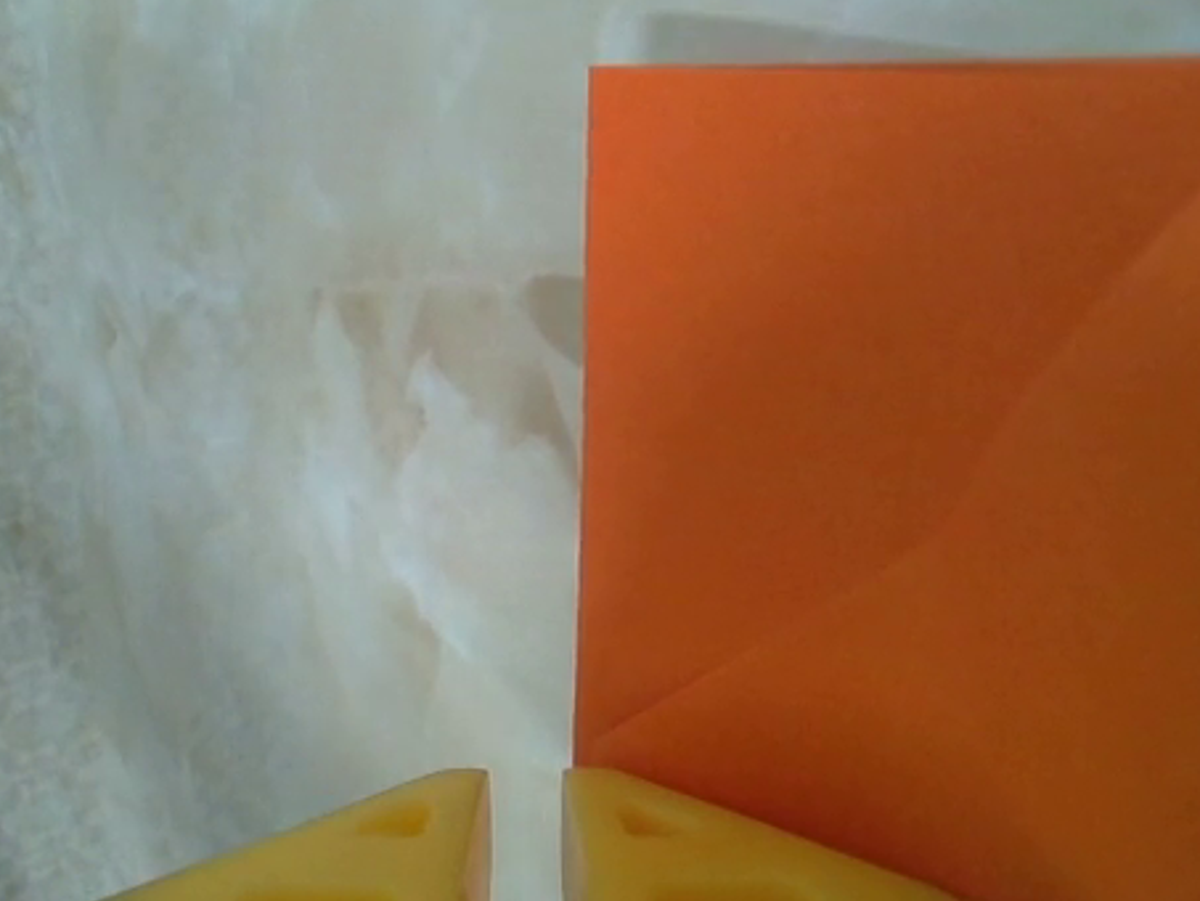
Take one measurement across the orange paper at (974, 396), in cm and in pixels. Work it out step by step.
Real span ~ 5.1 cm
Edges: (974, 64), (974, 897)
Span in pixels = 897 - 64 = 833 px
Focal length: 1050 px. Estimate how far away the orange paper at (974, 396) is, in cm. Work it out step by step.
Distance = focal length * real span / span in pixels = 1050 * 5.1 / 833 = 6.4 cm
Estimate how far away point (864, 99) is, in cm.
6.3
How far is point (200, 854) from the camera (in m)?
0.20
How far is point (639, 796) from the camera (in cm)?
8.2
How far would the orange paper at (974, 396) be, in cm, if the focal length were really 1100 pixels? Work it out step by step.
Distance = focal length * real span / span in pixels = 1100 * 5.1 / 833 = 6.7 cm
